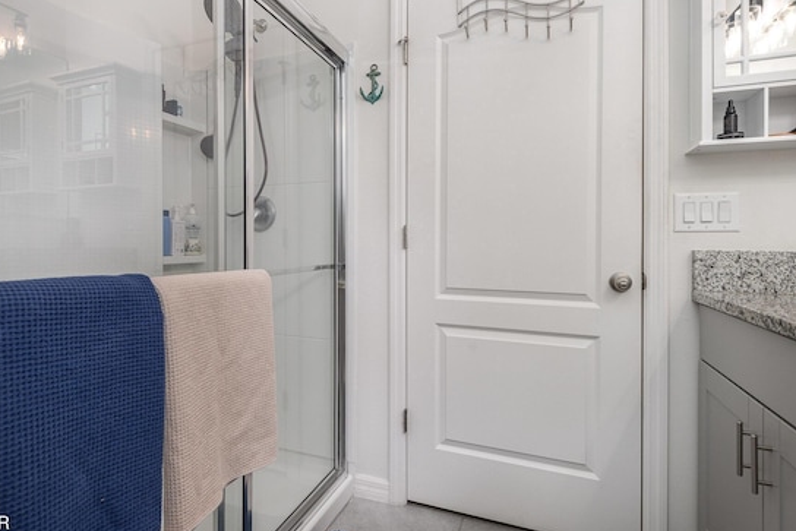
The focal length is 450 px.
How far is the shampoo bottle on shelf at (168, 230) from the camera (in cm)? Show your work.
Edges: (167, 209), (168, 256)
True span ≈ 10.8 cm
Span in the image = √((168 - 167)² + (256 - 209)²) = 47 px
Distance = focal length × true span / span in the image = 450 × 10.8 / 47 = 103.4 cm
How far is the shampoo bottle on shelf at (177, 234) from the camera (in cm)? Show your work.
Edges: (177, 206), (179, 257)
True span ≈ 12.0 cm
Span in the image = √((179 - 177)² + (257 - 206)²) = 51 px
Distance = focal length × true span / span in the image = 450 × 12.0 / 51 = 105.9 cm
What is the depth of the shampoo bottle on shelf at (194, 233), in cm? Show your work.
Edges: (192, 203), (192, 256)
True span ≈ 12.8 cm
Span in the image = 256 - 203 = 53 px
Distance = focal length × true span / span in the image = 450 × 12.8 / 53 = 108.7 cm
